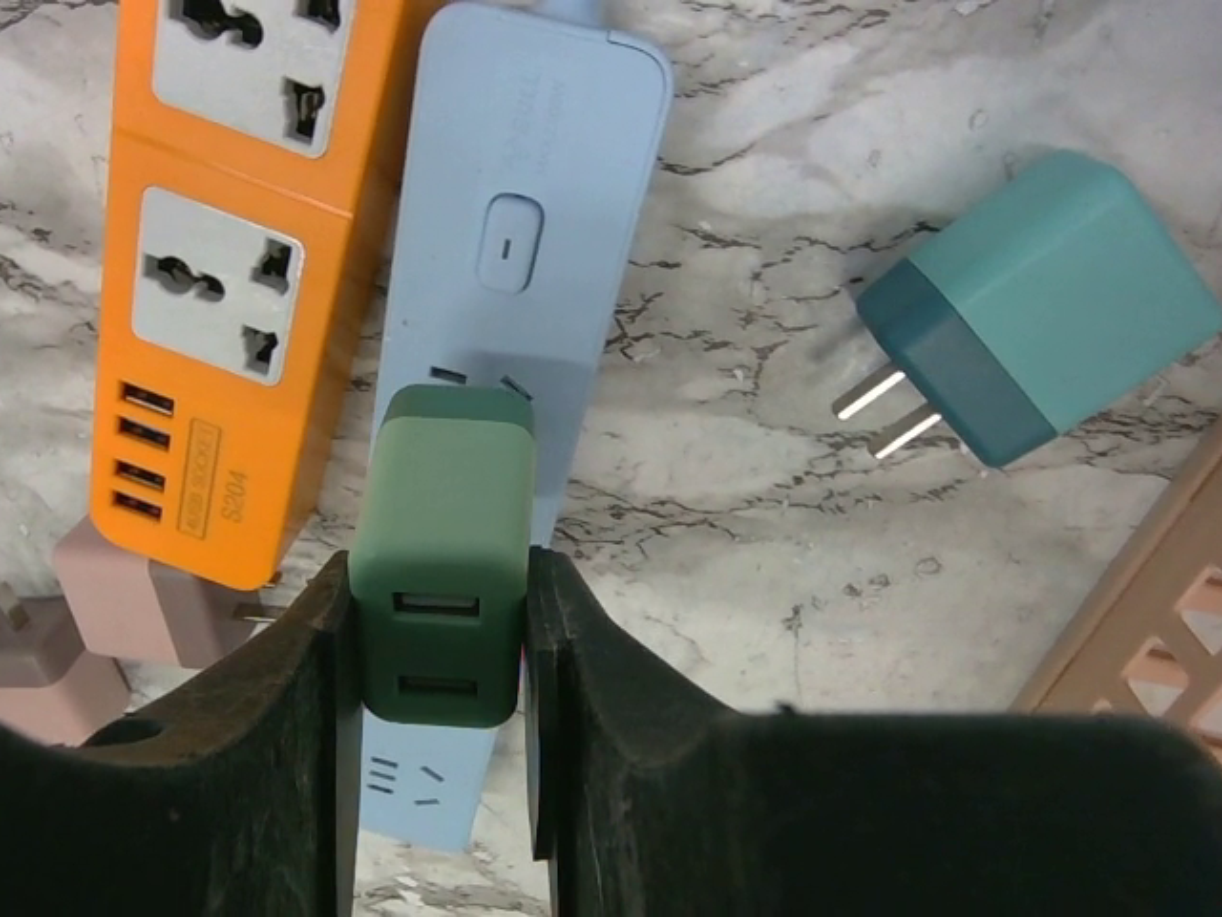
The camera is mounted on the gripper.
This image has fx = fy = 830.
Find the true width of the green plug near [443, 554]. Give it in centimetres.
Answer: 2.5 cm.
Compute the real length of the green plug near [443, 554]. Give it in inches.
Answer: 2.2 in.
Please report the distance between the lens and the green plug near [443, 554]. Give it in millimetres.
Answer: 115 mm.
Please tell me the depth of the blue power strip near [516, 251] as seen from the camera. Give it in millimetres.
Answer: 155 mm.
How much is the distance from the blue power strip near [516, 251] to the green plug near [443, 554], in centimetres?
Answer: 6.6 cm.
